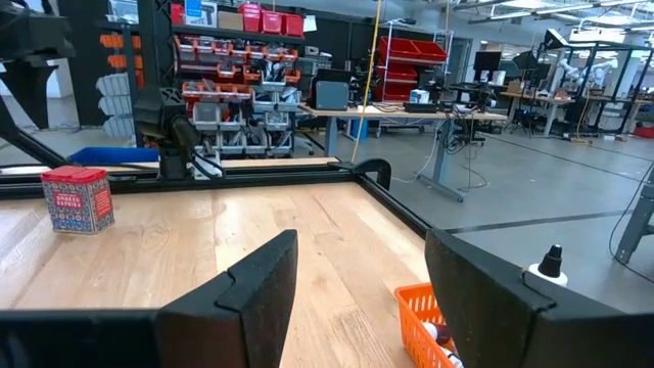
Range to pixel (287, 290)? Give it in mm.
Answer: 89
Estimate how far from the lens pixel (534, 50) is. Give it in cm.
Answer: 501.0
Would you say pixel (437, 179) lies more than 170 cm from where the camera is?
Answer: yes
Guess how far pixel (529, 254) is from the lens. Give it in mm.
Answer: 2162
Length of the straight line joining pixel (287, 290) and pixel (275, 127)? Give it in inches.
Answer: 87.6
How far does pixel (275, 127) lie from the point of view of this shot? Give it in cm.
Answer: 224.5
